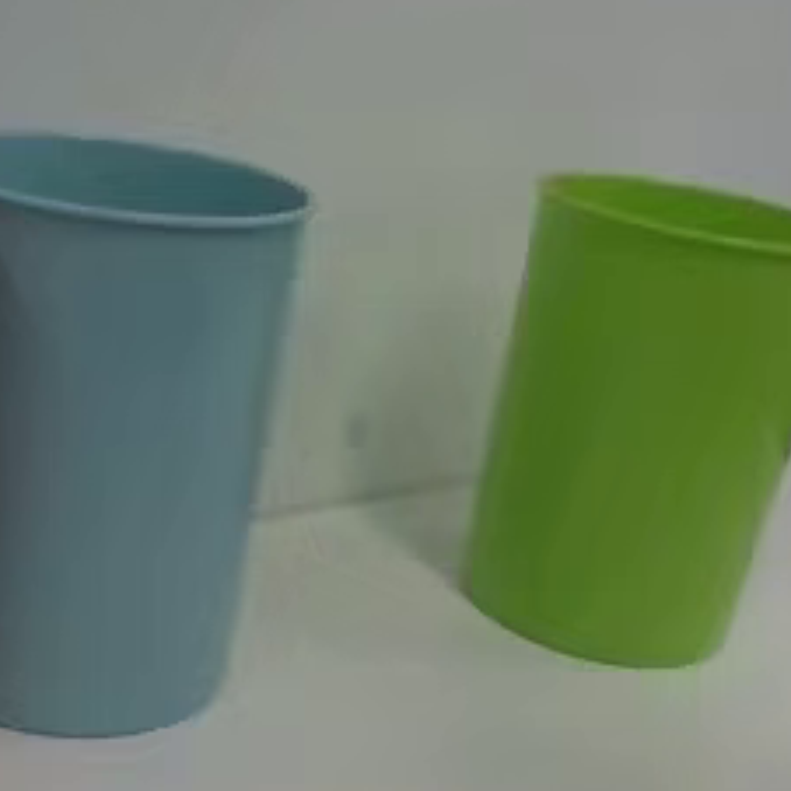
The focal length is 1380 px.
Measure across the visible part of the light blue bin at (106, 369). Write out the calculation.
Physical size ≈ 26.4 cm
Opposite edges: (112, 141), (112, 733)
Size in pixels = 733 - 141 = 592 px
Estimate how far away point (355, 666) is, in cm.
67.2
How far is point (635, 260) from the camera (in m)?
0.63
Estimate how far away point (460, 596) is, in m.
0.76
